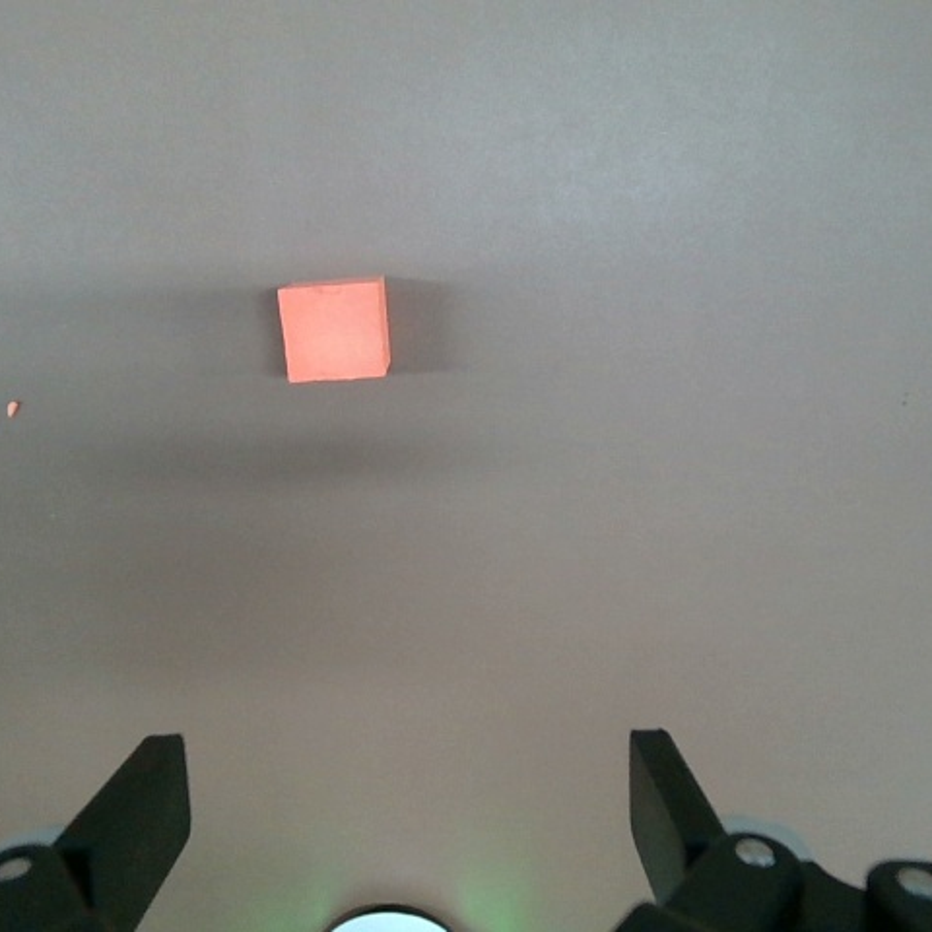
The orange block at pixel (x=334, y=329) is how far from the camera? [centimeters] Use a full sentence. The depth of the orange block at pixel (x=334, y=329) is 46.8 cm.
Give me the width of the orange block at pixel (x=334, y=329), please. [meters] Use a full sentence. The orange block at pixel (x=334, y=329) measures 0.064 m across.
